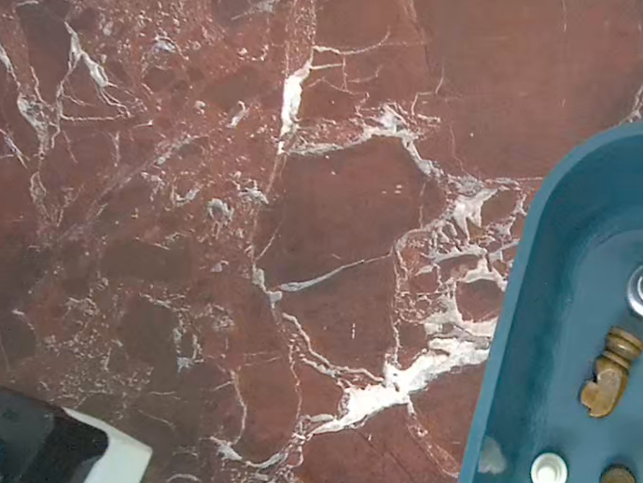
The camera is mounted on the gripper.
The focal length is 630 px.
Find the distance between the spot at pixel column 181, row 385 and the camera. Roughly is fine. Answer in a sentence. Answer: I'd estimate 35cm.
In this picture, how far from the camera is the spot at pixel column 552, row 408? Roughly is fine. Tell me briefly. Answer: Roughly 27cm.
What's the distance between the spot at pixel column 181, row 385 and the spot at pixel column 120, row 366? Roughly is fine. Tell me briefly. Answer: approx 4cm
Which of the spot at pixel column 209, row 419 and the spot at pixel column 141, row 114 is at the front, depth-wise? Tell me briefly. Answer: The spot at pixel column 209, row 419, I think.
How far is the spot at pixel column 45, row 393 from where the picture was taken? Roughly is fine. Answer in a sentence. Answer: I'd estimate 39cm.
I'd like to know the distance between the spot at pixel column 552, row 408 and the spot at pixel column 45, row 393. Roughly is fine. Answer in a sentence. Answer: The distance is about 27cm.
